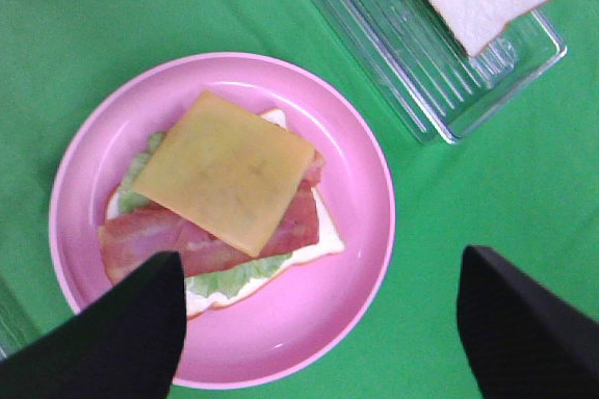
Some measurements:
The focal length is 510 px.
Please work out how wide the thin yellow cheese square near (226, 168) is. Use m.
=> I'd say 0.087 m.
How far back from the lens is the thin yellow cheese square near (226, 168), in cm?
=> The camera is 32.0 cm from the thin yellow cheese square near (226, 168).
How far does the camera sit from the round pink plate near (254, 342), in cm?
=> About 32.6 cm from the camera.
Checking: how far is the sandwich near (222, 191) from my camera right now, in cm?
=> Depth: 31.5 cm.
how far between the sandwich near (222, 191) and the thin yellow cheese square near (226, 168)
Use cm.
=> The distance is about 1.5 cm.
